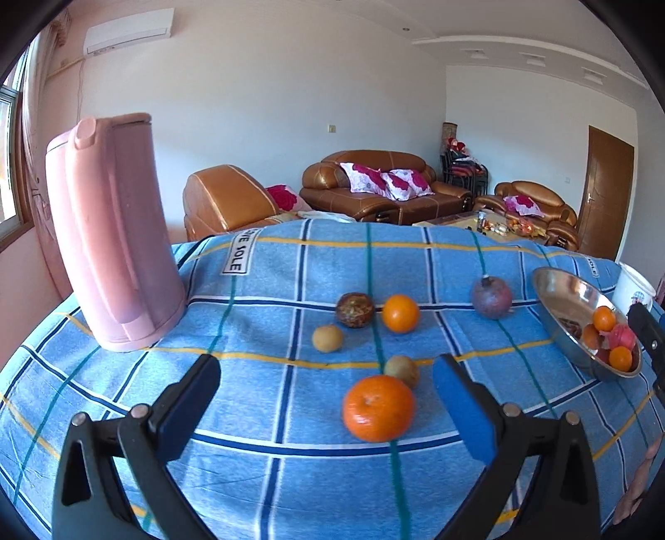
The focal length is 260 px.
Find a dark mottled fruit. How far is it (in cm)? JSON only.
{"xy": [354, 310], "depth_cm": 24.7}
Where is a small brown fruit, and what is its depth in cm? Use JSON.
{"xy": [402, 371], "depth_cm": 18.5}
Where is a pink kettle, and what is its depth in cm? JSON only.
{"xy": [112, 233], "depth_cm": 12.2}
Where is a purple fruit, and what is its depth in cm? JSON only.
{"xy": [491, 297], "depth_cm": 23.7}
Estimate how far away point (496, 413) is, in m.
0.061
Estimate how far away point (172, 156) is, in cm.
166.3
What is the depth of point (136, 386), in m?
0.168
